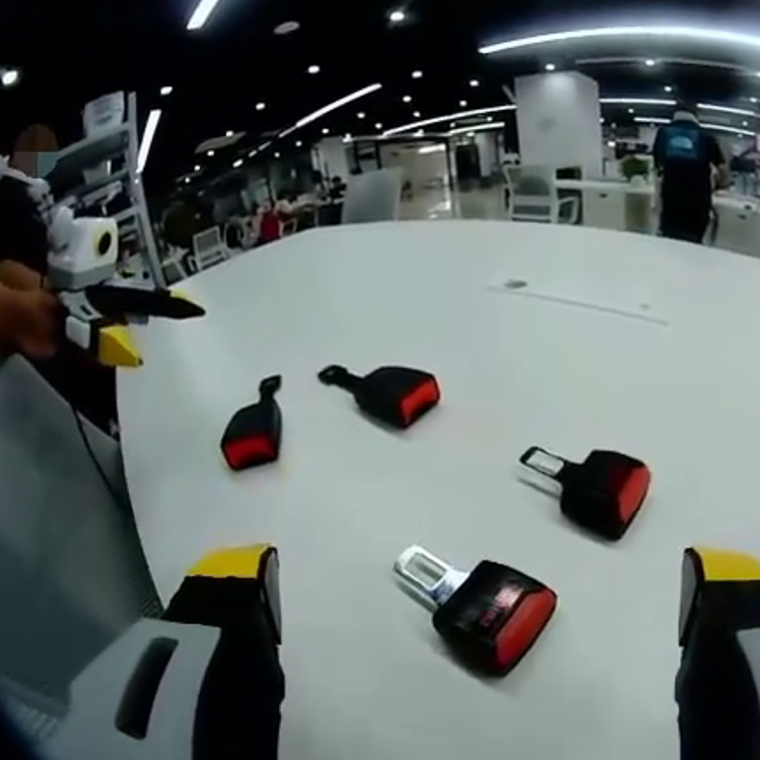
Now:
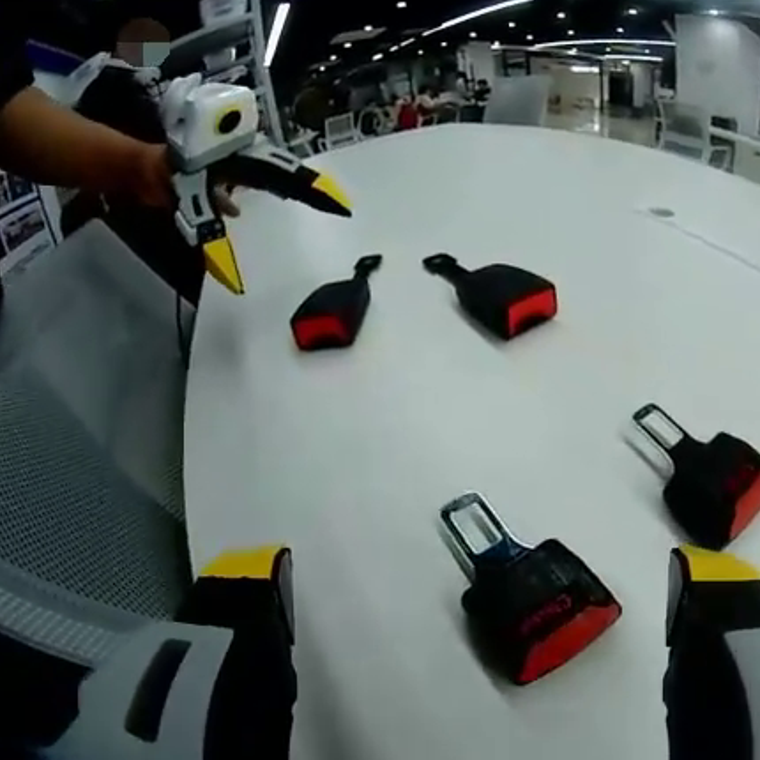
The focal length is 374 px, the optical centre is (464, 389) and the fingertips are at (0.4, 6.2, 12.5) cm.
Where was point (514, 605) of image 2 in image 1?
[472, 612]
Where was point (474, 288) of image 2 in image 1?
[368, 391]
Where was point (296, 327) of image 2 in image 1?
[226, 451]
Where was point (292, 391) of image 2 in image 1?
[238, 506]
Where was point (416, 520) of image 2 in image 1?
[373, 578]
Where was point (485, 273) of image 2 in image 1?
[375, 376]
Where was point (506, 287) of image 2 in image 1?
[395, 385]
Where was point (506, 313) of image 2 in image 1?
[400, 407]
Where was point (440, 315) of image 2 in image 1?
[344, 419]
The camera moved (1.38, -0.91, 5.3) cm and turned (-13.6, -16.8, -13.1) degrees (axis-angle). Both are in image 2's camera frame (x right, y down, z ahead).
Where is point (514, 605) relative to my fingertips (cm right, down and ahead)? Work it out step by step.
Same point in image 1: (472, 612)
Lens distortion: significant, but it mostly cancels in the depth
With the camera's turn undone = (472, 612) rotated by (13.6, 16.8, 13.1) degrees = (540, 518)
Parallax in y = 518 − 605 = -87 px
Pixels from centre = 518 − 389 = 129 px
Depth = (focal length × move down − pixels from centre × move ahead) ÷ parallax = (374 × (-0.91) − 129 × 5.3) ÷ (-87) = (-340.34 − 683.7) ÷ (-87) = -1024.04 ÷ (-87) = 11.8 cm
Right of the camera ≈ 1.8 cm
Down from the camera ≈ 7.8 cm
Offset = (right, down, depth) − fingertips = (1.8, 7.8, 11.8) − (0.4, 6.2, 12.5) = (1.4, 1.6, -0.7) cm
Between the fingers? maybe
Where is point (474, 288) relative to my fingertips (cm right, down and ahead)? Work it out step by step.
Same point in image 1: (368, 391)
Lens distortion: too large to triangulate
Depth ≈ 27.3 cm
Right of the camera = (x − centre x) × depth ÷ focal length = (474 − 464) × 27.3 ÷ 374 = 0.7 cm
Down from the camera = (y − centre y) × depth ÷ focal length = (288 − 389) × 27.3 ÷ 374 = -7.4 cm
Offset = (right, down, depth) − fingertips = (0.7, -7.4, 27.3) − (0.4, 6.2, 12.5) = (0.3, -13.6, 14.8) cm
Between the fingers? no
